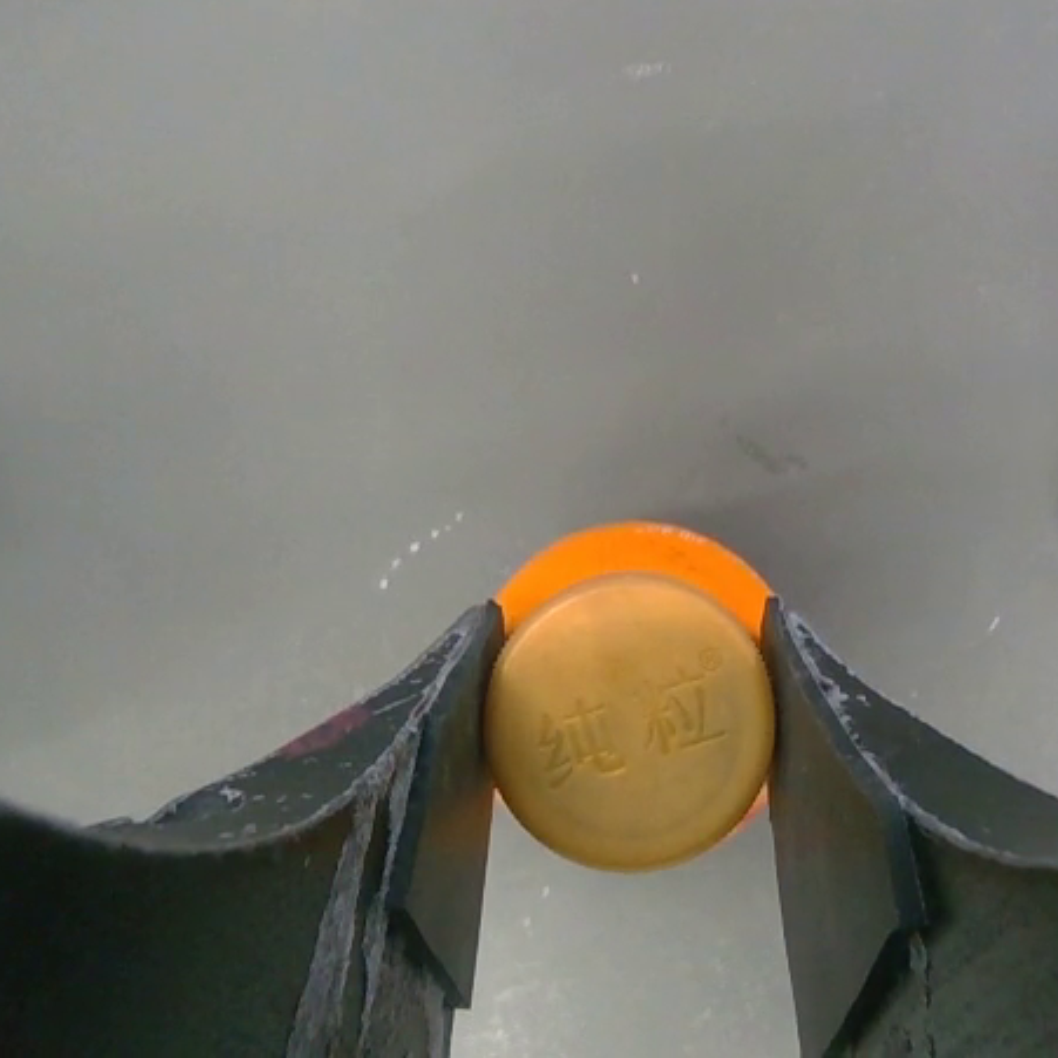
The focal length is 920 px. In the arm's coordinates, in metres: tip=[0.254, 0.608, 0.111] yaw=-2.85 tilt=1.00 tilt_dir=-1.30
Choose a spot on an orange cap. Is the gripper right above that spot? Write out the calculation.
Orange cap: pixel (632, 723)
Spot straight below the gripper: (638, 627)
Gap right in the image: about -0.002 m
Gap up in the image: about -0.012 m
Image right, in the arm's axes = (cos(yaw), sin(yaw)) = (cos(-2.85), sin(-2.85)) = (-0.958, -0.287)
Image up, in the arm's axes = (-sin(yaw), cos(yaw)) = (0.287, -0.958)
Move = gap right * image right + gap up * image up = -0.002 * (-0.958, -0.287) + (-0.012) * (0.287, -0.958) = (-0.002, 0.012) m
Target = tip + move = (0.254, 0.608) + (-0.002, 0.012) = (0.252, 0.620) m
Distance to move = sqrt((-0.002)^2 + 0.012^2) = 0.012 m
Lined up (within 0.02 m)? 0.012 < 0.02, so yes
